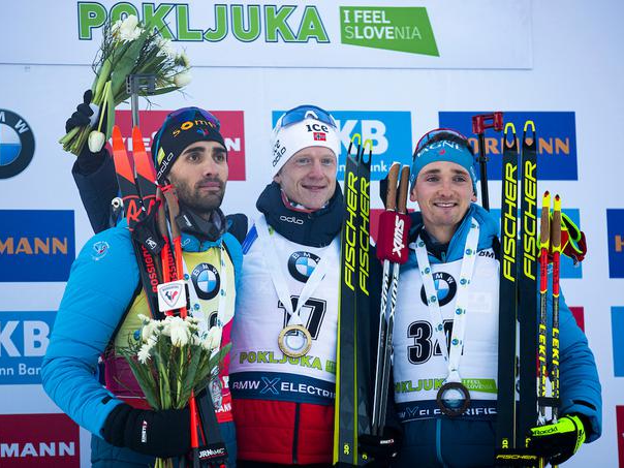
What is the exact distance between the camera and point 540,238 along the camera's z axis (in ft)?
23.1

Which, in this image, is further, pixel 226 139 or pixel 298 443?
pixel 226 139

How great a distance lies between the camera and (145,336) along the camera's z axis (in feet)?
19.2

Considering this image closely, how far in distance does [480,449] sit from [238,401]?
965mm

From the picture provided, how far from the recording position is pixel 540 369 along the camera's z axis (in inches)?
272

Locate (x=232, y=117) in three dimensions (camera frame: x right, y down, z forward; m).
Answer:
(-0.39, -0.57, 9.12)

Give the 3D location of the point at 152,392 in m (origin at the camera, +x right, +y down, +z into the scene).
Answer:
(-0.51, 0.51, 5.99)

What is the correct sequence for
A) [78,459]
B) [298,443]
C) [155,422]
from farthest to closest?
[78,459]
[298,443]
[155,422]

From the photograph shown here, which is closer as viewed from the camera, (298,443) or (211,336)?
(211,336)

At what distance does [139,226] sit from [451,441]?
1411 mm

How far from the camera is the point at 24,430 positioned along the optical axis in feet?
28.0

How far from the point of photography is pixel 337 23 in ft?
30.5

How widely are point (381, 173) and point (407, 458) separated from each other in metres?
2.58

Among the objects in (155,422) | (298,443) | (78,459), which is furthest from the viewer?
(78,459)

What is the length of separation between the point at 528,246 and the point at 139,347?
1.78 m

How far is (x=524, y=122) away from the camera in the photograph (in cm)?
950

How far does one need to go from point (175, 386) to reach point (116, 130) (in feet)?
4.24

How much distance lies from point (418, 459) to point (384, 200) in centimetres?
118

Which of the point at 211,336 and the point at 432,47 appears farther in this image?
the point at 432,47

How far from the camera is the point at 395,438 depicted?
23.2 feet

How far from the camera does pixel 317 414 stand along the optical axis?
7.09 metres

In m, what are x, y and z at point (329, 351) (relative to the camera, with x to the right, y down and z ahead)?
(0.07, 0.46, 7.23)

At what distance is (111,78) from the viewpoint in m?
7.59
